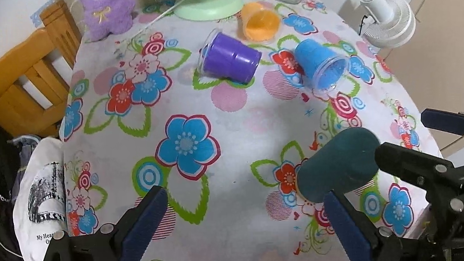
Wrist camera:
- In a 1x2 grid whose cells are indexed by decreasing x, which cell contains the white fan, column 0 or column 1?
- column 0
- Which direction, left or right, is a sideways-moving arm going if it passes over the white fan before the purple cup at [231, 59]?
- left
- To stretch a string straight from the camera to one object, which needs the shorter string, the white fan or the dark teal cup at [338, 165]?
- the dark teal cup
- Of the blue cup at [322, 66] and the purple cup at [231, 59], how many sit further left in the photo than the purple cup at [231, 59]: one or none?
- none
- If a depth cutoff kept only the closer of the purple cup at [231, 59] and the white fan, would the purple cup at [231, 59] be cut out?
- no
